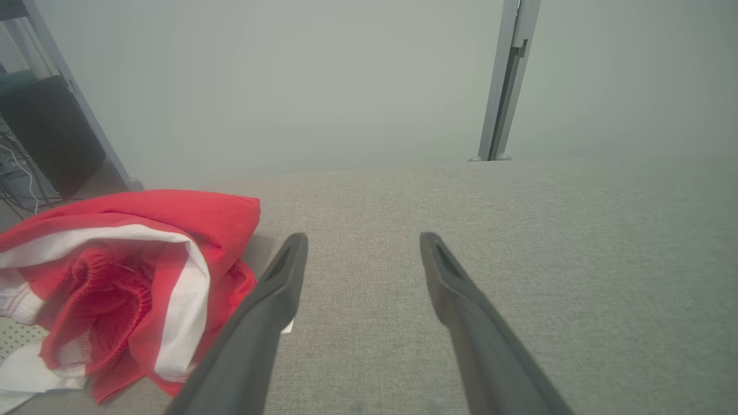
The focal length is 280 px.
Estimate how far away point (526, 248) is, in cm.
27.1
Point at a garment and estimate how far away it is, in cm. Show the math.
Pixel: (127, 282)
Endpoints: (118, 193), (137, 380)
Size in the image = √((137 - 118)² + (380 - 193)²) = 188 px
Physical size ≈ 13.9 cm
Distance = focal length · physical size / size in the image = 280 · 13.9 / 188 = 20.7 cm
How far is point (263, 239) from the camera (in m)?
0.313
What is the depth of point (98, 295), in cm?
18.8
